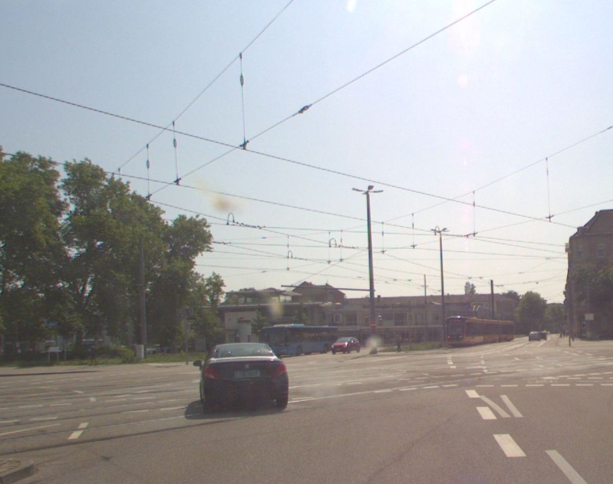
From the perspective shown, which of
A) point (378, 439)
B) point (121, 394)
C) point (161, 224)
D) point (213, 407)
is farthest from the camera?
point (161, 224)

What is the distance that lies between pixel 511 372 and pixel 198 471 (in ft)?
46.9

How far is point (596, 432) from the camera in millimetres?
7231

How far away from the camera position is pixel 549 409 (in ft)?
31.8

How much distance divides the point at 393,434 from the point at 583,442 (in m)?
2.91

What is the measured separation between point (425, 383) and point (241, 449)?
30.0 feet

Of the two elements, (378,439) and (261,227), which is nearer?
(378,439)

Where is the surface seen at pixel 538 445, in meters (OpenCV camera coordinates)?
(3.05, 2.66, 6.70)

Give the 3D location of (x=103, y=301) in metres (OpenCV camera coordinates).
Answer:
(-18.53, 6.08, 61.03)

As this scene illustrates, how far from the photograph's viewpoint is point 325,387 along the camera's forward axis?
655 inches

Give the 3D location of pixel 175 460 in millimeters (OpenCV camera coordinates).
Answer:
(-1576, 2713, 7360)

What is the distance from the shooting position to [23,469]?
692 cm

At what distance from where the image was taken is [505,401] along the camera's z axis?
1086cm

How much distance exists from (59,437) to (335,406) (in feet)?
15.5

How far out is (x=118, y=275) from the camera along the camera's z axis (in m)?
58.3

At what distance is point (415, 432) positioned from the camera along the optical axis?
26.9ft

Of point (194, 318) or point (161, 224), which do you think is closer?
point (194, 318)

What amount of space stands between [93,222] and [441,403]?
5305cm

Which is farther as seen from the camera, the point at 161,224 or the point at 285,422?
the point at 161,224

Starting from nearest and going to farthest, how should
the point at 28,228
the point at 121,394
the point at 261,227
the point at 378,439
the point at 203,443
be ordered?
the point at 378,439
the point at 203,443
the point at 121,394
the point at 261,227
the point at 28,228

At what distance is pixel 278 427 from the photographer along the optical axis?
9400mm

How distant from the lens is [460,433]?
26.0ft

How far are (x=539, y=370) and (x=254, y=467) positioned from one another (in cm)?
1482
